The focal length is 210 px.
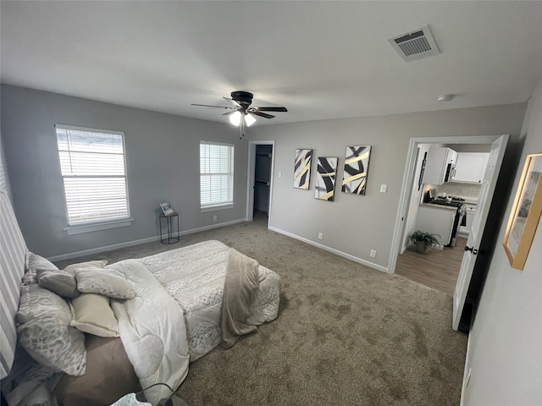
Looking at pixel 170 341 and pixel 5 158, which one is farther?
pixel 5 158

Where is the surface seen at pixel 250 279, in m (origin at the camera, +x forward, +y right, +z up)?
(2.12, -0.21, -0.77)

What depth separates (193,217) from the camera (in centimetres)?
461

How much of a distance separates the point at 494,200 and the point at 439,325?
5.11 feet

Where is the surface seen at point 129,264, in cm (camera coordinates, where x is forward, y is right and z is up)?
(215, -145, -63)

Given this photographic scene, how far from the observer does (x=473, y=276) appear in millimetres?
2703

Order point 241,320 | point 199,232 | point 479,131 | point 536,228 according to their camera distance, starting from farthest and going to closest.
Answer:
1. point 199,232
2. point 479,131
3. point 241,320
4. point 536,228

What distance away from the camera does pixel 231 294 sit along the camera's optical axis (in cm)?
195

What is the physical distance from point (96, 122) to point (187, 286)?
3.01m

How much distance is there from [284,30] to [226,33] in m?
0.36

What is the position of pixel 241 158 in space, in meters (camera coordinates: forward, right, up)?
(5.19, -0.72, 1.10)

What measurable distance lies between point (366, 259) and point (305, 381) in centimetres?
236

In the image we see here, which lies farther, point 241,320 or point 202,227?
point 202,227

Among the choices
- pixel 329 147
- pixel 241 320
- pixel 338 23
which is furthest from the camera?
pixel 329 147

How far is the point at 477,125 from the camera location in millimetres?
2453

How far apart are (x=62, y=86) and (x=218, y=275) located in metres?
2.94

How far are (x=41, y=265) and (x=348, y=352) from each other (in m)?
2.64

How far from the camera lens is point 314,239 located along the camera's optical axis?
13.9ft

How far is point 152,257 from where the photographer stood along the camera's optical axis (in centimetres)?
237

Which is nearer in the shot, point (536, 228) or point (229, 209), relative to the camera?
point (536, 228)

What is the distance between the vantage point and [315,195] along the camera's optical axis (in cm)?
407

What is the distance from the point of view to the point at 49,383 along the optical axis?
1.12 metres

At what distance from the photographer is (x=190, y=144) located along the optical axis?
4250 millimetres
